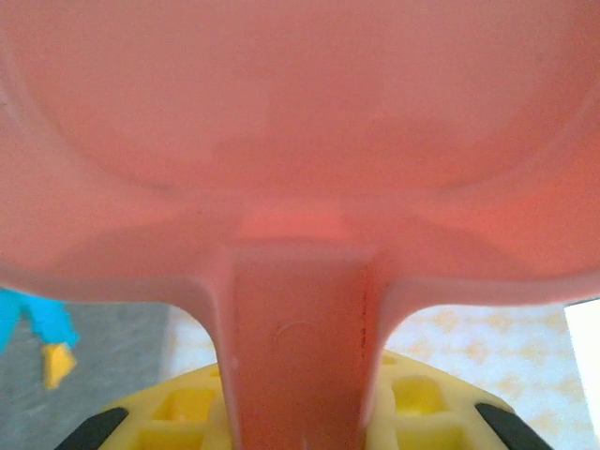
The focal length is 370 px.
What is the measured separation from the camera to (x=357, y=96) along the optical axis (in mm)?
77

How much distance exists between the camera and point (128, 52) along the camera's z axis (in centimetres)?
7.6

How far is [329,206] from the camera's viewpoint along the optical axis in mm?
76

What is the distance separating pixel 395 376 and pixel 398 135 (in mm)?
49

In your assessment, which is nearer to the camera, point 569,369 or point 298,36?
point 298,36

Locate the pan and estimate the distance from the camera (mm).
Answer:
(300,112), 78 mm

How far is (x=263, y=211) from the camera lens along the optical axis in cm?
7.5

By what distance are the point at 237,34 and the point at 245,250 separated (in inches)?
1.75

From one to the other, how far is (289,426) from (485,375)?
2.766 feet

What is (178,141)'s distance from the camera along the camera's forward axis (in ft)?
0.26

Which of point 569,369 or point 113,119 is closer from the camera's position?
point 113,119

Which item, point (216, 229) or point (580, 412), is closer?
point (216, 229)

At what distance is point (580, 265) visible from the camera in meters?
0.06

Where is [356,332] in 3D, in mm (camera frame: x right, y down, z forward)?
(10, 18, 63)

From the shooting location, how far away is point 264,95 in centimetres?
7.8

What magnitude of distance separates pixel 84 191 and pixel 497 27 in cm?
8.9

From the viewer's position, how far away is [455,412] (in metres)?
0.06

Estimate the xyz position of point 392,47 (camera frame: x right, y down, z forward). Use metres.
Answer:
(0.020, -0.036, 0.074)
